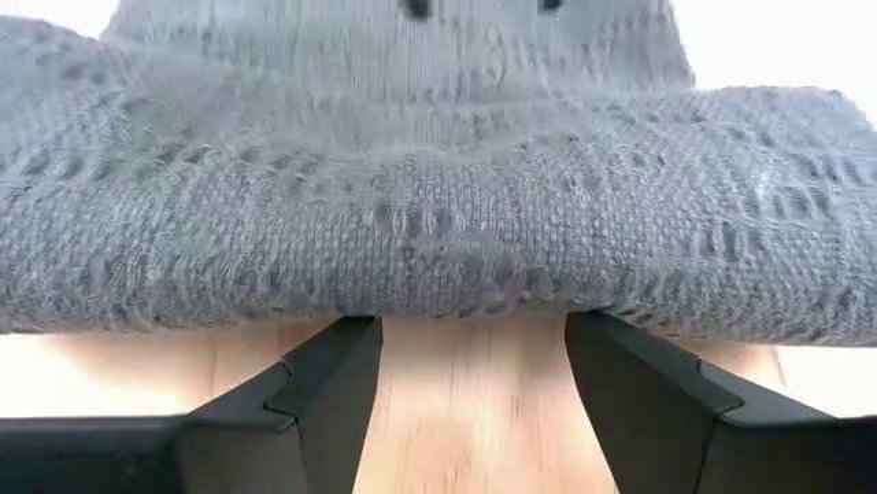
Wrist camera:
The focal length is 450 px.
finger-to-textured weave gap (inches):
2.3
